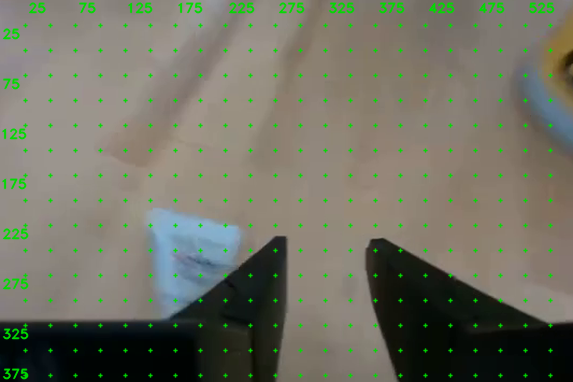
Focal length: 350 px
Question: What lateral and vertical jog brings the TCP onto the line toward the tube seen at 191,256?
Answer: left 0.056 m, down 0.028 m

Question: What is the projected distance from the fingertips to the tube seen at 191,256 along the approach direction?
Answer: 0.042 m

